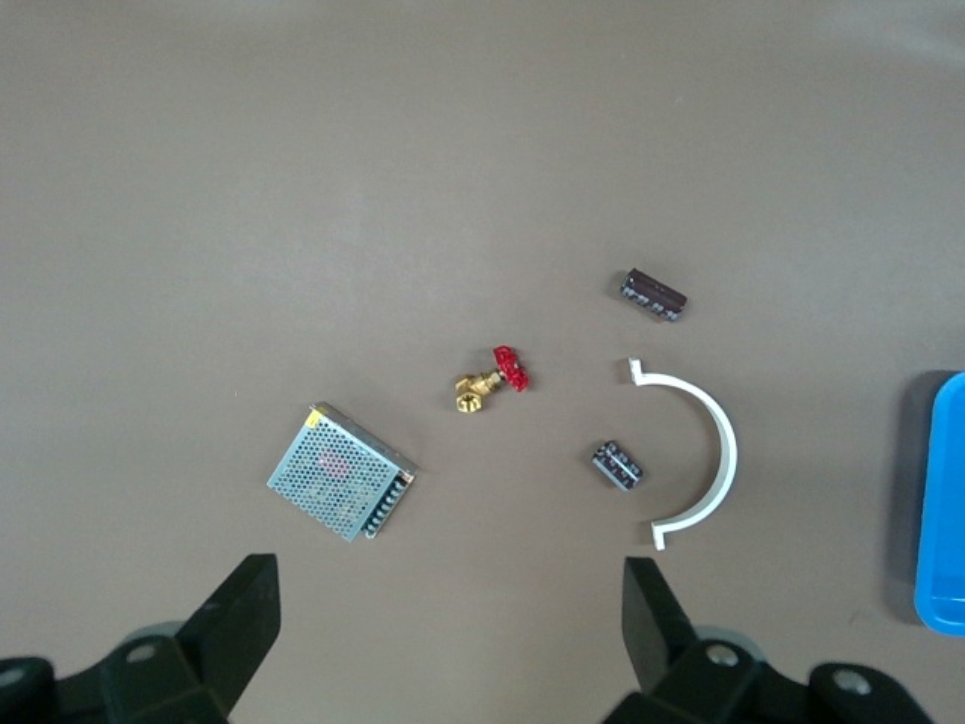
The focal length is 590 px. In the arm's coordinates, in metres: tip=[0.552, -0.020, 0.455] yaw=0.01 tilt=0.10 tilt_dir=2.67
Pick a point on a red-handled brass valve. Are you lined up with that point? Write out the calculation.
Red-handled brass valve: pixel (474, 388)
Where the gripper would land: (516, 407)
Error right in the image ~ -0.041 m
Error up in the image ~ 0.023 m
Image right, in the arm's axes = (cos(yaw), sin(yaw)) = (cos(0.01), sin(0.01)) = (1.000, 0.010)
Image up, in the arm's axes = (-sin(yaw), cos(yaw)) = (-0.010, 1.000)
Move = error right * image right + error up * image up = -0.041 * (1.000, 0.010) + 0.023 * (-0.010, 1.000) = (-0.041, 0.023) m
New position = tip + move = (0.552, -0.020) + (-0.041, 0.023) = (0.511, 0.003) m
Distance to move = sqrt((-0.041)**2 + 0.023**2) = 0.047 m
Lined up (within 0.02 m)? 0.047 >= 0.02, so no
